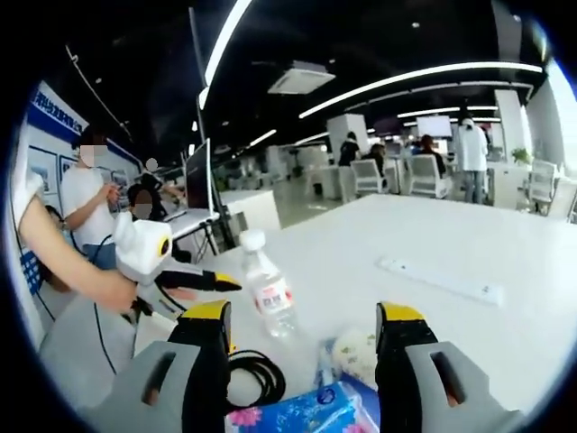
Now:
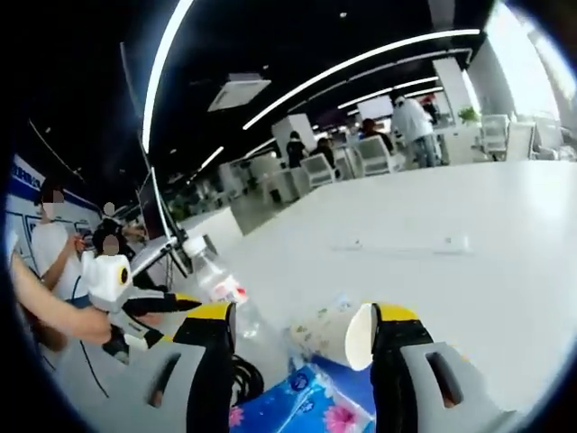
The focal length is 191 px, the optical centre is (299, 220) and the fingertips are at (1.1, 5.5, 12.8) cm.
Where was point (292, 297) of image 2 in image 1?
[331, 307]
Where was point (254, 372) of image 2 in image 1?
[278, 374]
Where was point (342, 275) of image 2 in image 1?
[382, 297]
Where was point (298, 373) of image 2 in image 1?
[328, 388]
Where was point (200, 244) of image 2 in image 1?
[260, 240]
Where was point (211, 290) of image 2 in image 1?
[259, 288]
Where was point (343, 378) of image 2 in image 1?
[371, 399]
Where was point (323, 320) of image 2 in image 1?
[371, 348]
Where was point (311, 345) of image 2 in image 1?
[351, 368]
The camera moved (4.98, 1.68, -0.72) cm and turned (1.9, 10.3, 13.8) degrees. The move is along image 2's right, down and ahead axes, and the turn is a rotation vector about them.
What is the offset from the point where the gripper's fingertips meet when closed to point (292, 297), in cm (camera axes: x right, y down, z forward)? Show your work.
Match in image 1: (331, 307)
Lens distortion: too large to triangulate
Depth ≈ 32.5 cm
Right of the camera ≈ -1.3 cm
Down from the camera ≈ 13.9 cm
From the fingertips = (right, down, depth) - fingertips = (-1.3, 13.9, 32.5) - (1.1, 5.5, 12.8) = (-2.4, 8.4, 19.7) cm
Between the fingers? no
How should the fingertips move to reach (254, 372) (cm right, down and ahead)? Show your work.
Match in image 1: (278, 374)
Lens distortion: too large to triangulate
Depth ≈ 18.1 cm
Right of the camera ≈ -5.7 cm
Down from the camera ≈ 19.3 cm
From the fingertips = (right, down, depth) - fingertips = (-5.7, 19.3, 18.1) - (1.1, 5.5, 12.8) = (-6.8, 13.8, 5.3) cm
Between the fingers? no
